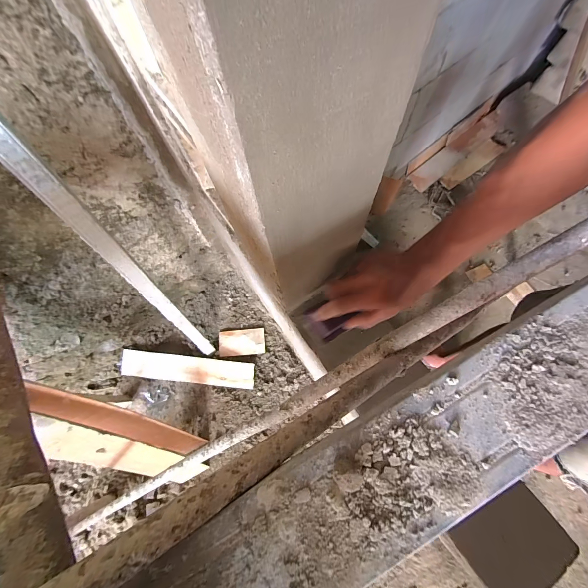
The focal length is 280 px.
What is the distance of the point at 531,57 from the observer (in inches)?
51.12

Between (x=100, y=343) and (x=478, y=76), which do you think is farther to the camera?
(x=478, y=76)

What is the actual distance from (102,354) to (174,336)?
24.9cm

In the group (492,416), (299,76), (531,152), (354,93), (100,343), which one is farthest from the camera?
(100,343)

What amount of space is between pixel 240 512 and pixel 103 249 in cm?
50.5

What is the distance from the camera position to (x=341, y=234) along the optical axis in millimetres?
331

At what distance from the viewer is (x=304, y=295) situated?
45.4 centimetres

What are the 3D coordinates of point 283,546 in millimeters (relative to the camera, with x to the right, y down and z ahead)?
(-6, 151, 168)

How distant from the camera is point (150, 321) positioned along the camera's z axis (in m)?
1.07

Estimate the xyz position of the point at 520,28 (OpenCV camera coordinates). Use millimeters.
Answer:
(823, -964, 1021)

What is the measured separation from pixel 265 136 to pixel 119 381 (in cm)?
126.7

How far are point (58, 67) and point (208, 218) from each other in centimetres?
42.6

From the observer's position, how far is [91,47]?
38.8 centimetres

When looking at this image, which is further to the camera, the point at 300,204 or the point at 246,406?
the point at 246,406

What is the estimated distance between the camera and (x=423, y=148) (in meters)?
1.29

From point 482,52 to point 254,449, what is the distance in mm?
1437

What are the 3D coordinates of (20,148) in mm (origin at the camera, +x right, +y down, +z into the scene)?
(-338, -179, 346)

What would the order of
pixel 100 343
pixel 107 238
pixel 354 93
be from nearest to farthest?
pixel 354 93 < pixel 107 238 < pixel 100 343

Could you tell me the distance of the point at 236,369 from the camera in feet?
3.65

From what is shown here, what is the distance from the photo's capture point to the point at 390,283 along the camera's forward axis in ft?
1.15

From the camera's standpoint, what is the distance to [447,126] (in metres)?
1.27

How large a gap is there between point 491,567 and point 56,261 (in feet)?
3.18

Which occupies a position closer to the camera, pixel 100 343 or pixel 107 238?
pixel 107 238
